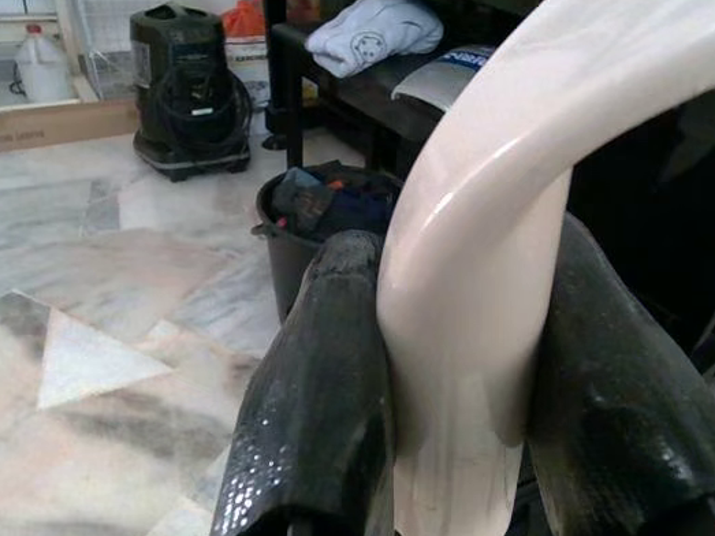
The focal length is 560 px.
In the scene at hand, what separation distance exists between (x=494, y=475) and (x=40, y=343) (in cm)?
112.2

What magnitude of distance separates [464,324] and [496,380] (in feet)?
0.036

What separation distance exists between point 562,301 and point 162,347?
105.7 cm

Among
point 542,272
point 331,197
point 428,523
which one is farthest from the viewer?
point 331,197

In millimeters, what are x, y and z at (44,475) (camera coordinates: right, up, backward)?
(-455, -302, -833)

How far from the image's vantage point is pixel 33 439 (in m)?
0.877

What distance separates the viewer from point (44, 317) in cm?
108.5

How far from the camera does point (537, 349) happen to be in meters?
0.067

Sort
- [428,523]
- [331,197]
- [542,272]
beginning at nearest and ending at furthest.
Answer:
[542,272]
[428,523]
[331,197]

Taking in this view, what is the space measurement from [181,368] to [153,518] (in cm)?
27.5

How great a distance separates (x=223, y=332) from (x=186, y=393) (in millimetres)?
154

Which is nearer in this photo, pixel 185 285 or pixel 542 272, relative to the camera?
pixel 542 272

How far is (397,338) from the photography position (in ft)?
0.214

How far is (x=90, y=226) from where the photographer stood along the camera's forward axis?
4.416 ft

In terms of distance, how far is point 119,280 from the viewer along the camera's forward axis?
1188 mm

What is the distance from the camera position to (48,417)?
0.908 m

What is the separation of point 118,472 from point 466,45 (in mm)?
904

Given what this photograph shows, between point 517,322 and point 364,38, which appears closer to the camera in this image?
point 517,322

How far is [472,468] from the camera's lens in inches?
3.09

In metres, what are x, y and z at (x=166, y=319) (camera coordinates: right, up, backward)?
(-0.372, -0.098, -1.099)

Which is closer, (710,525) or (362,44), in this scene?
(710,525)

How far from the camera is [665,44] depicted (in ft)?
0.214

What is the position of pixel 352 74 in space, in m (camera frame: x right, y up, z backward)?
(-0.010, 0.356, -1.011)
